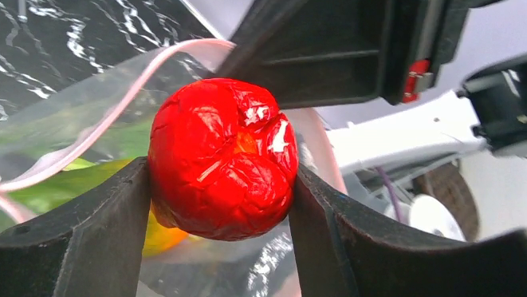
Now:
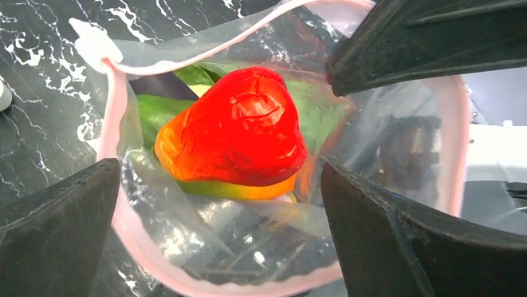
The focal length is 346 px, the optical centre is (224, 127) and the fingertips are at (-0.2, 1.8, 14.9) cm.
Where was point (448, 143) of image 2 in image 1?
[317, 152]
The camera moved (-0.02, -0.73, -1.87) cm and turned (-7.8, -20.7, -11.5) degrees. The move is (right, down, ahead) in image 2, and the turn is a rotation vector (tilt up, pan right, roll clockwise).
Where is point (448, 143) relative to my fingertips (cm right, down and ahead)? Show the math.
In image 1: (317, 152)
Lens distortion: too large to triangulate
Depth ~ 15.3 cm
Right of the camera = (x - centre x) * depth / focal length = (448 - 224) * 15.3 / 346 = 9.9 cm
Down from the camera = (y - centre y) * depth / focal length = (143 - 127) * 15.3 / 346 = 0.7 cm
From the fingertips = (right, down, depth) - fingertips = (9.9, 0.7, 15.3) - (-0.2, 1.8, 14.9) = (10.1, -1.1, 0.4) cm
Is that point where the fingertips would close? no
